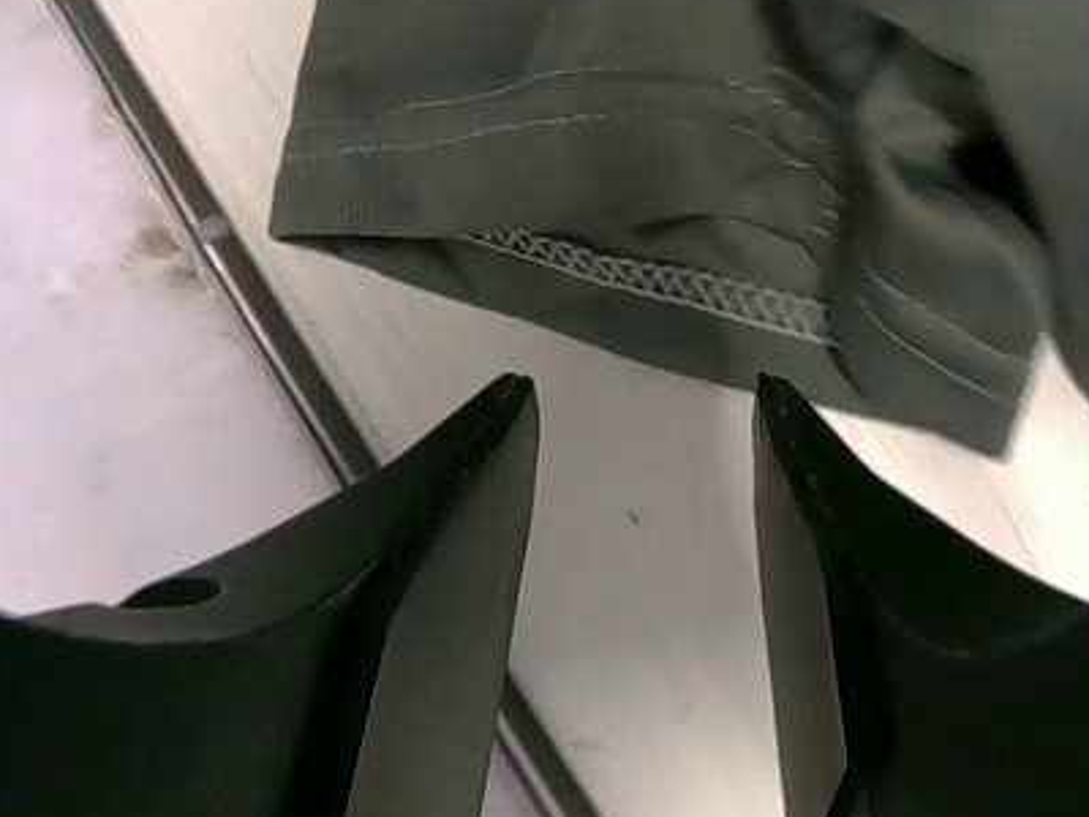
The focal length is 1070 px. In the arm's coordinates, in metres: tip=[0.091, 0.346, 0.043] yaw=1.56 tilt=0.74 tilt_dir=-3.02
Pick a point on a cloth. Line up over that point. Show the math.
Cloth: at (845, 6)
Going straight down, the gripper lands at: (669, 356)
Gap right in the image ~ 0.026 m
Gap up in the image ~ 0.055 m
Image right, in the arm's axes = (cos(yaw), sin(yaw)) = (cos(1.56), sin(1.56)) = (0.011, 1.000)
Image up, in the arm's axes = (-sin(yaw), cos(yaw)) = (-1.000, 0.011)
Move = gap right * image right + gap up * image up = 0.026 * (0.011, 1.000) + 0.055 * (-1.000, 0.011) = (-0.055, 0.027) m
New position = tip + move = (0.091, 0.346) + (-0.055, 0.027) = (0.036, 0.373) m
Distance to move = sqrt((-0.055)**2 + 0.027**2) = 0.061 m
Lined up to begin with (within 0.02 m)? 0.061 >= 0.02, so no
